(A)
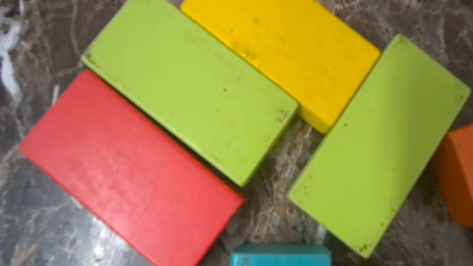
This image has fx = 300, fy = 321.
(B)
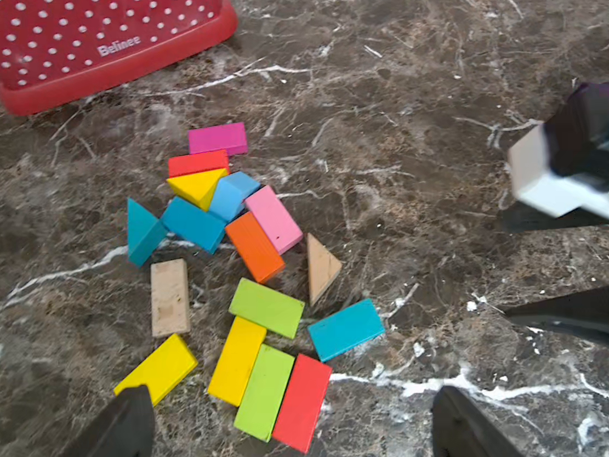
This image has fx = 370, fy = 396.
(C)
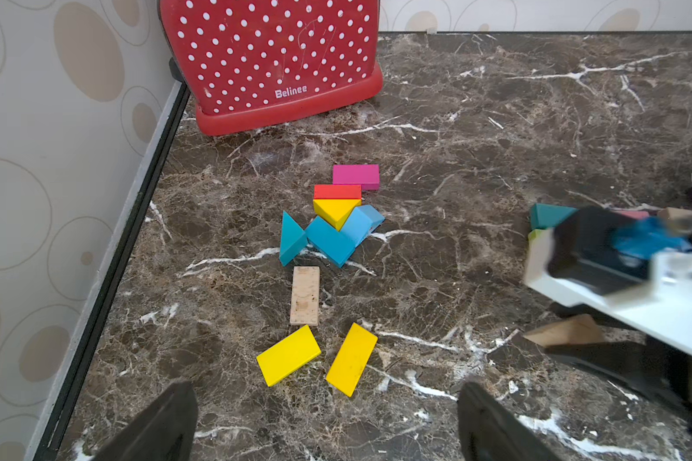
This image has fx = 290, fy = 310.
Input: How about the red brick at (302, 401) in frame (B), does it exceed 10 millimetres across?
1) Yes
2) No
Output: 1)
